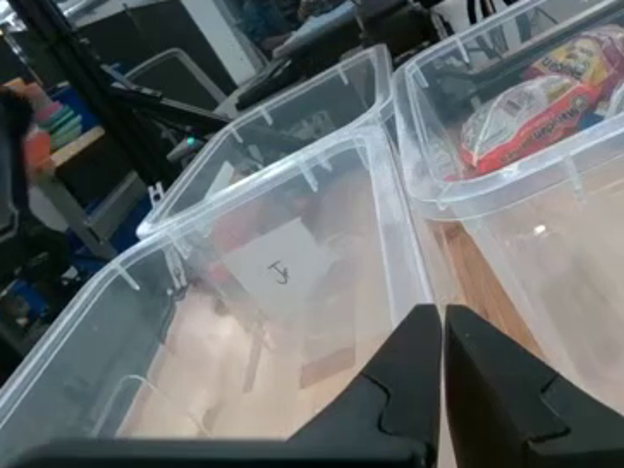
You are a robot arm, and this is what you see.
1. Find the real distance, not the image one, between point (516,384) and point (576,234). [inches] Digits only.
4.9
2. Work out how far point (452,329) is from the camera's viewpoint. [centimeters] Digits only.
8.9
